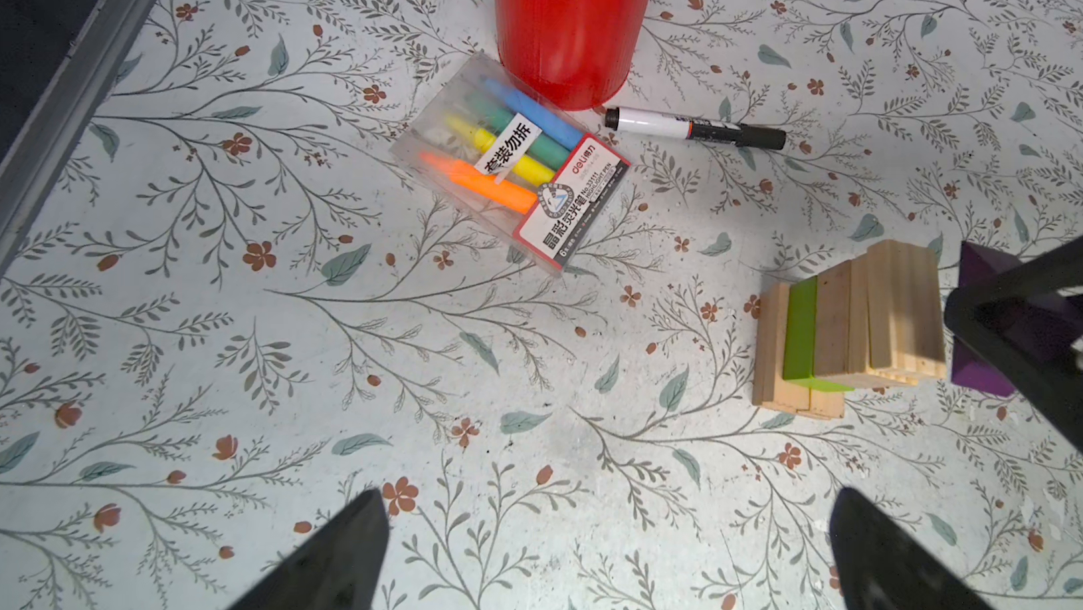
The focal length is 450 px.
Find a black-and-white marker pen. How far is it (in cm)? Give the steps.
Location: (622, 119)
Endpoints: (604, 117), (785, 140)
Size in the image = √((785 - 604)² + (140 - 117)²) = 182 px
Real size ≈ 14.7 cm
Distance = focal length × real size / size in the image = 450 × 14.7 / 182 = 36.3 cm
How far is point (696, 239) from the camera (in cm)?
33.7
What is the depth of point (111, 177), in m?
0.28
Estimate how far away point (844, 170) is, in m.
0.38
